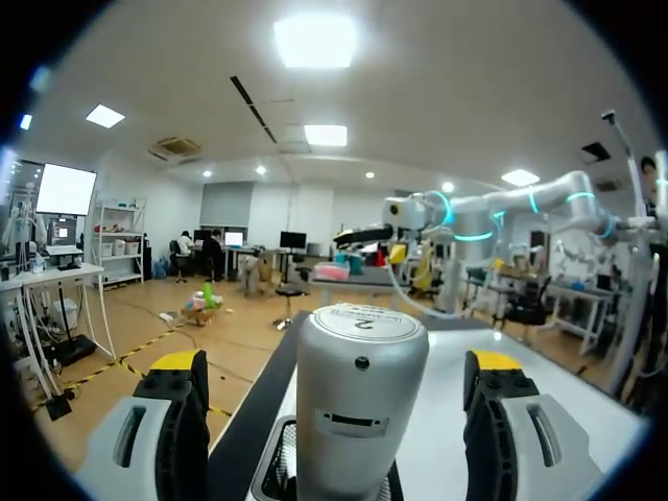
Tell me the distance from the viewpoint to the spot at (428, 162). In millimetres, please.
I'd estimate 3483 mm.
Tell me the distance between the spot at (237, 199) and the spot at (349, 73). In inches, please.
Just about 169.1 in.
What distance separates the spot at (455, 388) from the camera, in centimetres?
I'd say 29.7 cm.
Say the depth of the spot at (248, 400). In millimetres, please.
Approximately 254 mm.
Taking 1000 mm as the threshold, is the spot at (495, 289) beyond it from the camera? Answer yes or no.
yes
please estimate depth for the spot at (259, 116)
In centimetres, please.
235.0 cm, roughly.
